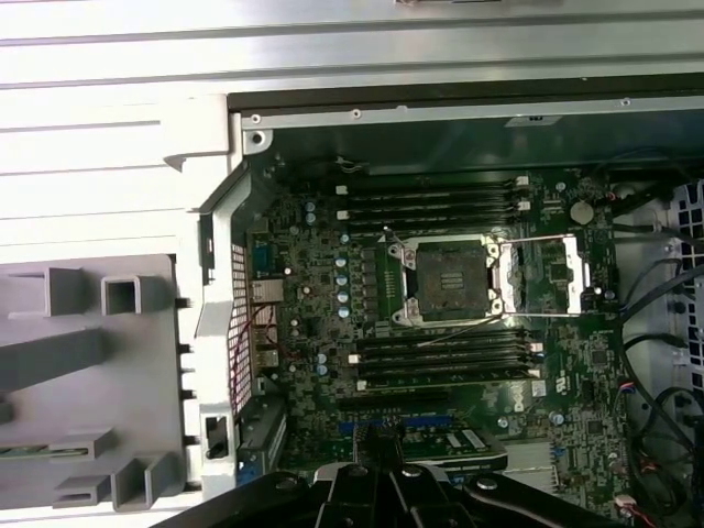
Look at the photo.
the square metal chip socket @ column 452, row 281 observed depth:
14.3 inches.
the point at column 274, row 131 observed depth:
8.6 inches.
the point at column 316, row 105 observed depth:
8.5 inches.
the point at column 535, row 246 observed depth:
14.5 inches.
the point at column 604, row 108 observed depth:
8.6 inches.
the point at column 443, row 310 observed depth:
14.2 inches.
